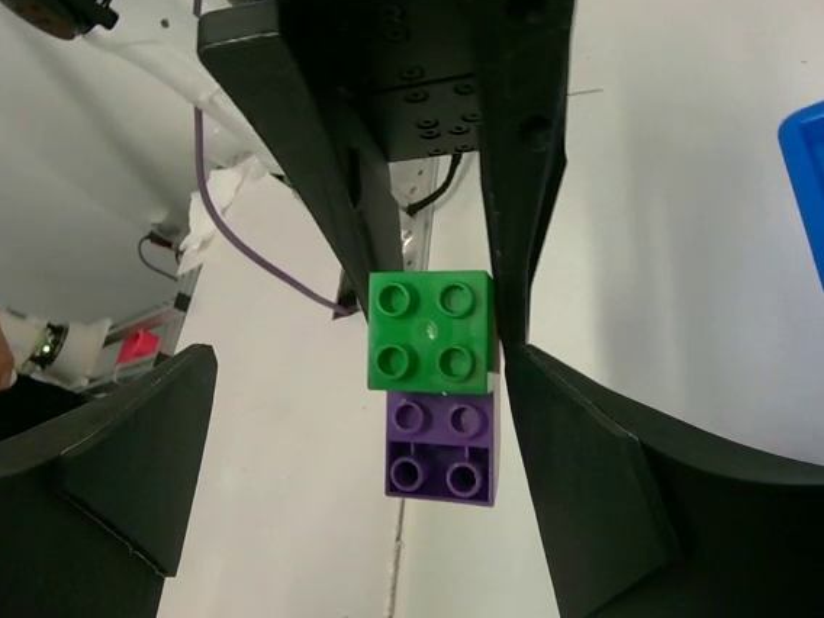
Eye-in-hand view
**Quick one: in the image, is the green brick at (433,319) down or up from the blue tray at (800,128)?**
down

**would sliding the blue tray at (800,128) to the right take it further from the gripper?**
yes

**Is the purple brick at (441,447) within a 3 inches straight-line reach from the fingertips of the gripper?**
yes

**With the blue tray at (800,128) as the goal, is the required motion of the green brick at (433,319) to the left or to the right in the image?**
right

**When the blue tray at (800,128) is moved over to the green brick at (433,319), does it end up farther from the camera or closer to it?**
closer

